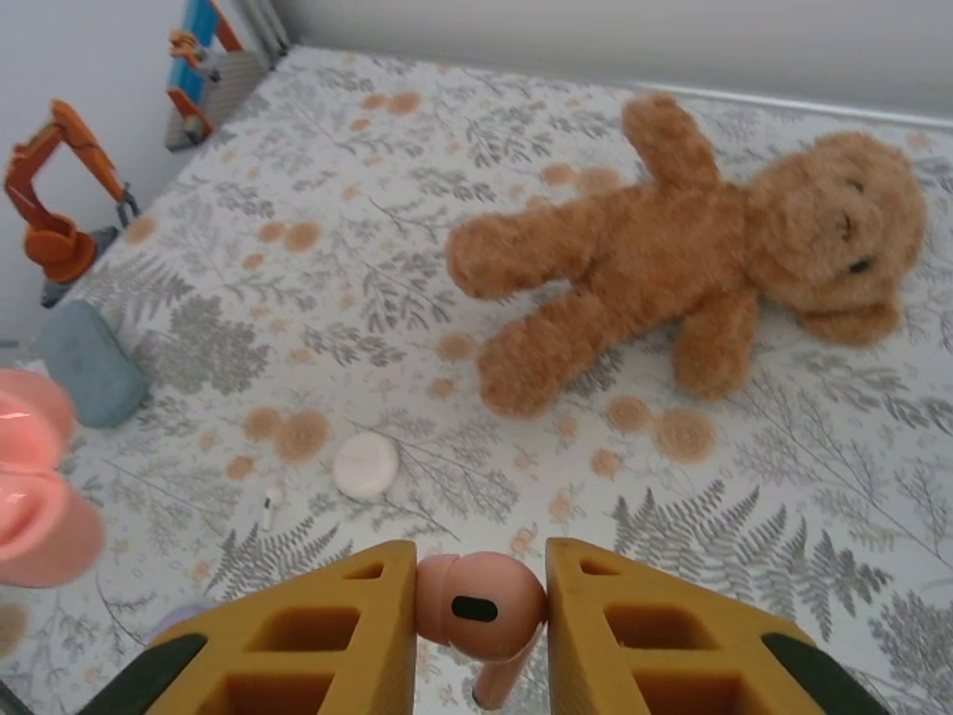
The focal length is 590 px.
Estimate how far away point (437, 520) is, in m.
0.412
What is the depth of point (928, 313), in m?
0.404
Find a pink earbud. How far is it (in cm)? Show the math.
Location: (481, 602)
Edges: (447, 646), (532, 574)
Span in the image = √((532 − 447)² + (646 − 574)²) = 111 px
True span ≈ 1.6 cm
Distance from the camera = focal length × true span ÷ span in the image = 590 × 1.6 ÷ 111 = 8.5 cm
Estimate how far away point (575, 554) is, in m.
0.084
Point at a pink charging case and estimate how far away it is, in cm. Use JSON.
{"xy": [51, 529], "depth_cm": 12.3}
